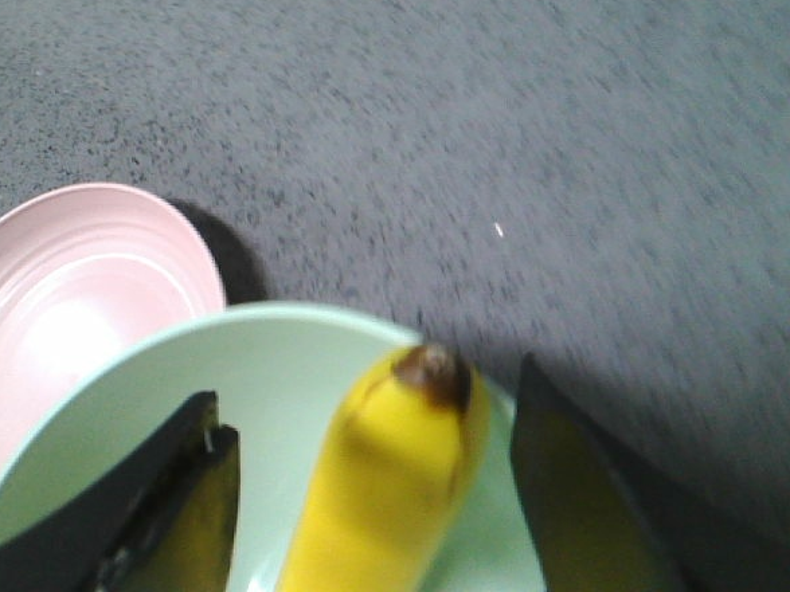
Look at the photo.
Sideways move to line up with the plate located at column 90, row 266, please.
a) 0.14 meters left
b) 0.14 meters right
a)
Does the direction the gripper faces take it within 0.007 meters of the banana located at column 405, row 443?
a) No
b) Yes
a)
From the jaws, how far left or right is the bowl located at column 282, row 363?
a) 0.03 meters left
b) 0.03 meters right
a)
